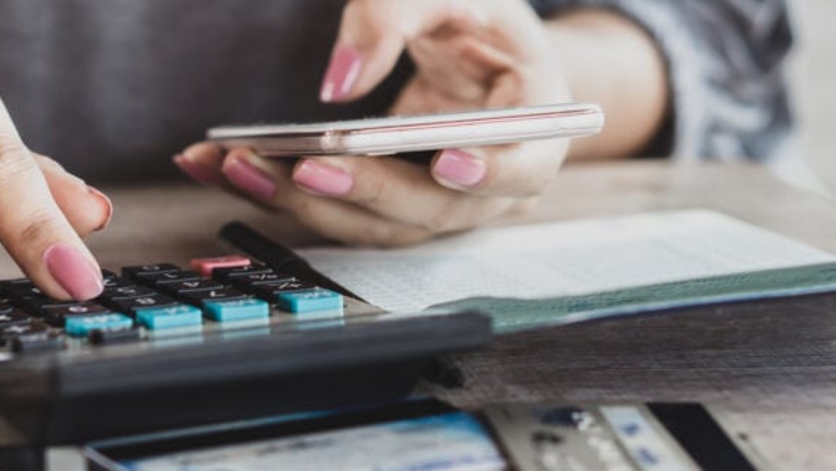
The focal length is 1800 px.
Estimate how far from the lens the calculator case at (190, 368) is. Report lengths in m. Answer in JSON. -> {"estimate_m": 0.447}
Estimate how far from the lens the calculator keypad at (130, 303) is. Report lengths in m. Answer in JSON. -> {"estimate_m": 0.514}
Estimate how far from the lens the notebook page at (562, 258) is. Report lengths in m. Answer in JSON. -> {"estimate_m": 0.632}
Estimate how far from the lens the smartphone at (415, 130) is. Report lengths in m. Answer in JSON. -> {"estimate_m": 0.563}
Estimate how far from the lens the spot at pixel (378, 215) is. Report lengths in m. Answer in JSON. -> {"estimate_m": 0.673}
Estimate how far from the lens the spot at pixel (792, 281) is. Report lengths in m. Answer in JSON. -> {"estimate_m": 0.519}
